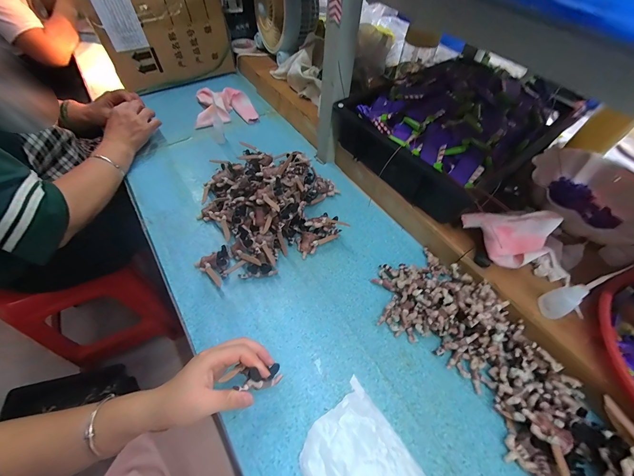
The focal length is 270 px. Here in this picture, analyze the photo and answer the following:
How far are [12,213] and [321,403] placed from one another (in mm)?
504

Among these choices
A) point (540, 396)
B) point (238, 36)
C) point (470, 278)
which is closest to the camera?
point (540, 396)

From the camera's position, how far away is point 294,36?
719 millimetres

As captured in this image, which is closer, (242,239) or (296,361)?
(296,361)

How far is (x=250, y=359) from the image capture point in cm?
32.0

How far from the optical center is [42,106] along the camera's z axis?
1.793ft

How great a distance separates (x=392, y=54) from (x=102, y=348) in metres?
1.30

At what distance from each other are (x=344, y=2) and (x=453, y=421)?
61.5cm

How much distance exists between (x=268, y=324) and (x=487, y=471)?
13.16 inches

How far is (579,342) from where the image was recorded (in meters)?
0.36

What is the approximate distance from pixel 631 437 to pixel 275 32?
3.357 ft

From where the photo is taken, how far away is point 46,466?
287mm

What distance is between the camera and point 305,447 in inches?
13.33

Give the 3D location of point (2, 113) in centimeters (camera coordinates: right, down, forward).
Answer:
(-54.7, -21.7, 47.4)

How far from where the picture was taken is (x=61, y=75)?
933 millimetres

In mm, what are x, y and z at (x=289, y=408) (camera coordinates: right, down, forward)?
(-37, 225, 361)

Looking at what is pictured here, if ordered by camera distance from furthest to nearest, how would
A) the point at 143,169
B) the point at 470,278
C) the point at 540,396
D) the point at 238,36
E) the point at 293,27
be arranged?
the point at 238,36 > the point at 293,27 > the point at 143,169 > the point at 470,278 > the point at 540,396

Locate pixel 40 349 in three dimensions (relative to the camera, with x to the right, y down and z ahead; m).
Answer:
(-1.106, 0.446, 1.089)

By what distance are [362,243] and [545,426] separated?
1.123 feet

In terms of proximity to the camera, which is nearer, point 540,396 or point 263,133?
point 540,396

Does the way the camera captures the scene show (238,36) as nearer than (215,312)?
No

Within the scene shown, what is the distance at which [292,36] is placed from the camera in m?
0.72

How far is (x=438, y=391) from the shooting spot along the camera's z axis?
382 millimetres
